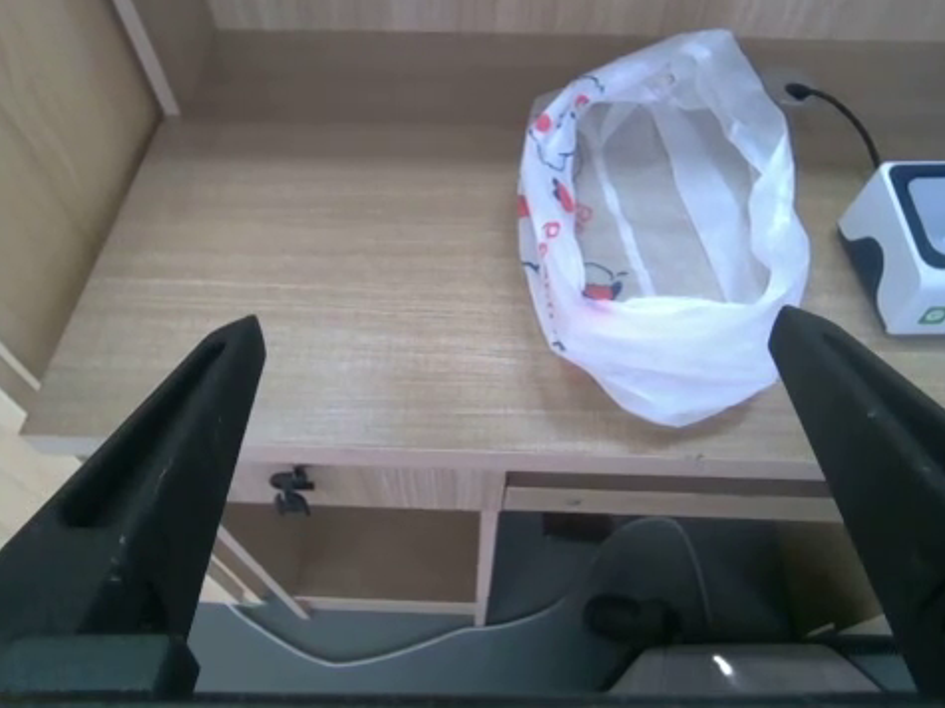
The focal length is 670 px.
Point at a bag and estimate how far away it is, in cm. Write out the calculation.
Position in the image: (663, 239)
Opposite edges: (522, 259), (792, 210)
Size in pixels = sqrt((792 - 522)^2 + (259 - 210)^2) = 274 px
Physical size ≈ 20.5 cm
Depth = focal length * physical size / size in pixels = 670 * 20.5 / 274 = 50.1 cm
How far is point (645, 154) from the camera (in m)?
0.565
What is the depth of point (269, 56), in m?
0.652
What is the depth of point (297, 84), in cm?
62.6
